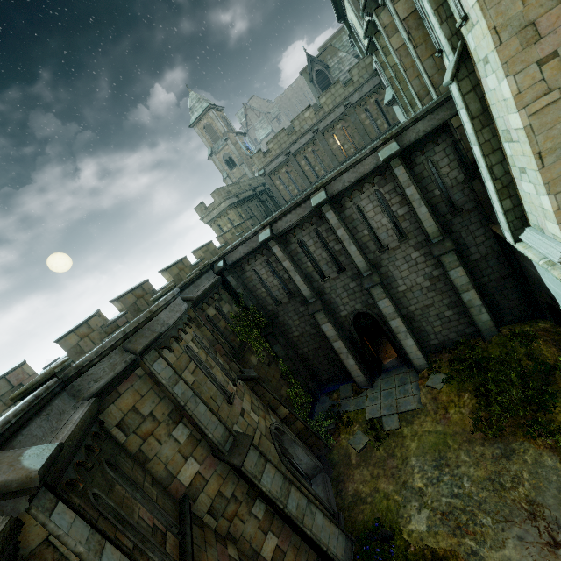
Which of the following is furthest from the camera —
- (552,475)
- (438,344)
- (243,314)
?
(243,314)

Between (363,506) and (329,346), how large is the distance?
726cm

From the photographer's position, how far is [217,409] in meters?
9.20

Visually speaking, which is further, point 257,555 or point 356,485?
point 356,485

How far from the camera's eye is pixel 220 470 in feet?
27.2

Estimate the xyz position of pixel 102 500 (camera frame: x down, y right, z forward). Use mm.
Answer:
(4052, -3291, 5176)

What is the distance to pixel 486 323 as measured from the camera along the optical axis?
12078 millimetres

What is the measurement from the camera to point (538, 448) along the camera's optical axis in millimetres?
8430

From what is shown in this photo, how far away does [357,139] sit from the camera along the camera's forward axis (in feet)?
82.2

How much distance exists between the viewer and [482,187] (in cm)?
1088

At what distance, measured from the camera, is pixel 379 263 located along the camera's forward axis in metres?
13.5

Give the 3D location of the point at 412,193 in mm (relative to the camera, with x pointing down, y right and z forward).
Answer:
(-3539, 5353, 11383)

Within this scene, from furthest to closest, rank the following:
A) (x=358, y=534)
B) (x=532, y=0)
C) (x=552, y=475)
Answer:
1. (x=358, y=534)
2. (x=552, y=475)
3. (x=532, y=0)

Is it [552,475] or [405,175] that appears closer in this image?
[552,475]

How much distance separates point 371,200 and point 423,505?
11425 millimetres

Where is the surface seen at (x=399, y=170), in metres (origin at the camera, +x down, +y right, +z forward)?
(-4.38, 4.73, 11.17)

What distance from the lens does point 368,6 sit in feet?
40.3

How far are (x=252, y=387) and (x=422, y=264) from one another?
944 centimetres

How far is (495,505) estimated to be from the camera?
821 cm

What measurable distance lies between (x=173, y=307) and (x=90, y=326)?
738cm

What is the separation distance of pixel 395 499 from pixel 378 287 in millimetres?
8149

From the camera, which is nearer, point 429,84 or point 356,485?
point 429,84

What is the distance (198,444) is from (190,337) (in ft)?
11.3
